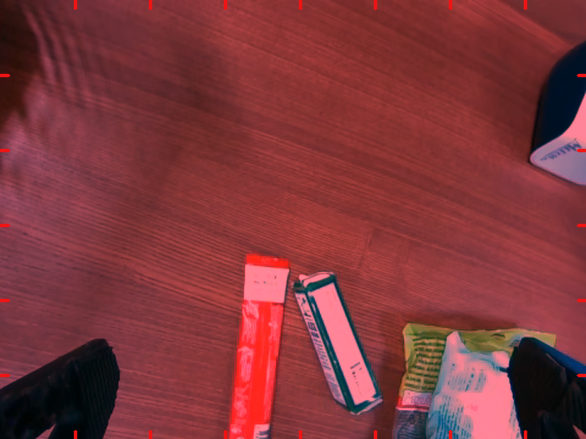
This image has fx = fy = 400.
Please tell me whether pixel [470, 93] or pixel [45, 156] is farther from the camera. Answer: pixel [470, 93]
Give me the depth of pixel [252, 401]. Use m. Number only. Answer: 0.272
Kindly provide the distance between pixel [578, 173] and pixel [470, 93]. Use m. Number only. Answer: 0.131
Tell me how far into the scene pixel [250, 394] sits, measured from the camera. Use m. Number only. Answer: 0.273
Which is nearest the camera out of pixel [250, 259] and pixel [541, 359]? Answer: pixel [541, 359]
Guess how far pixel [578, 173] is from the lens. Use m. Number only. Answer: 0.367
